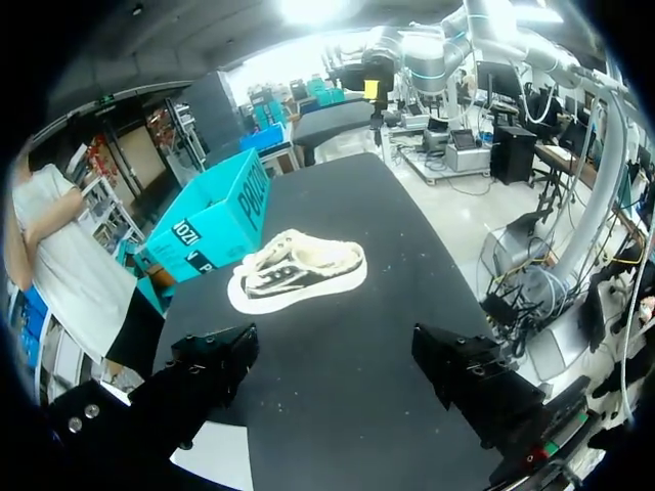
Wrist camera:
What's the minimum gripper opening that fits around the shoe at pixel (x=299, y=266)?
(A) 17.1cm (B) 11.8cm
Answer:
B
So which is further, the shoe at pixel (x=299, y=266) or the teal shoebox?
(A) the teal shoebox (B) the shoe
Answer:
A
